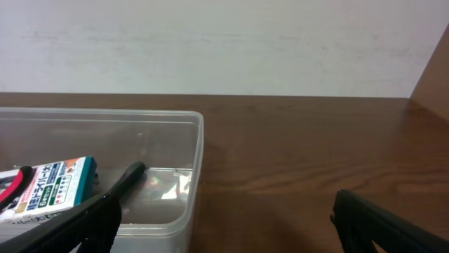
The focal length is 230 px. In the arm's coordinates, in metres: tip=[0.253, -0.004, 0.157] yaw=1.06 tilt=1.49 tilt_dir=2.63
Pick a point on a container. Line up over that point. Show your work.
Container: at (47, 135)
Going straight down, the gripper lands: below the picture
Error right in the picture ≈ -0.257 m
Error up in the picture ≈ 0.210 m
Picture right, in the arm's axes = (cos(yaw), sin(yaw)) = (cos(1.06), sin(1.06)) = (0.489, 0.872)
Picture up, in the arm's axes = (-sin(yaw), cos(yaw)) = (-0.872, 0.489)
Move = error right × picture right + error up × picture up = -0.257 × (0.489, 0.872) + 0.210 × (-0.872, 0.489) = (-0.309, -0.121) m
Target = tip + move = (0.253, -0.004) + (-0.309, -0.121) = (-0.056, -0.125) m
Distance to move = √((-0.309)² + (-0.121)²) = 0.332 m
Lined up already (within 0.02 m)? 0.332 ≥ 0.02, so no
